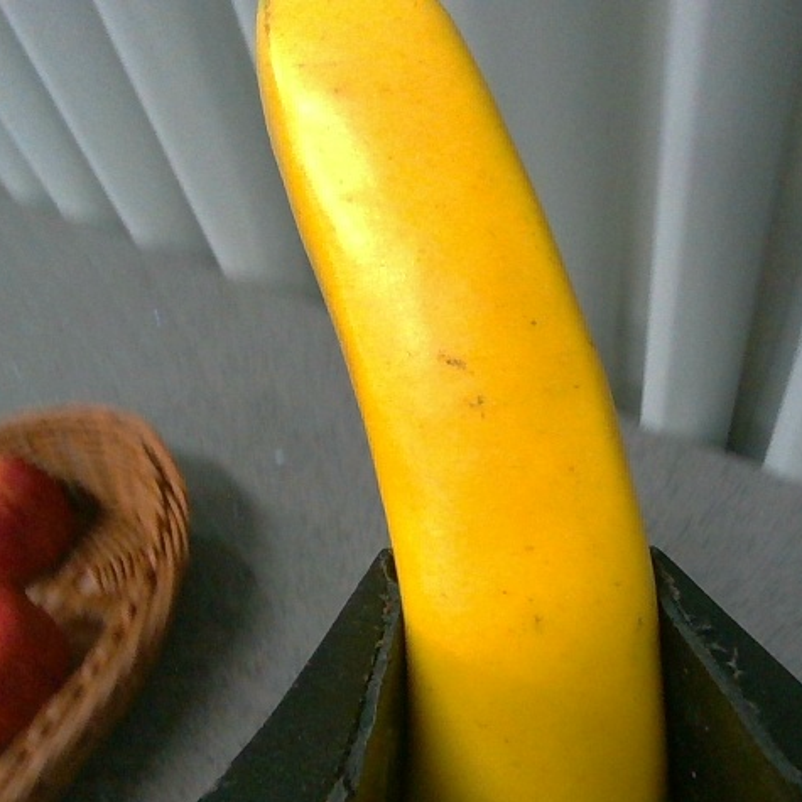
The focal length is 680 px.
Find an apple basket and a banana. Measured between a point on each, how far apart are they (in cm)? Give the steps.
Apple basket: at (105, 559), depth ≈ 38.4 cm
Banana: at (475, 439), depth ≈ 7.6 cm
Offset across the image ≈ 21.3 cm
Depth offset = 38.4 - 7.6 = 30.8 cm
Straight-line distance = √(offset across the image² + depth offset²) = √(21.3² + 30.8²) = 37.4 cm
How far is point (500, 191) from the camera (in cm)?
8.5
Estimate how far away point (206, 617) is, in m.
0.365
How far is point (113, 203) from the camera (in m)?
0.644
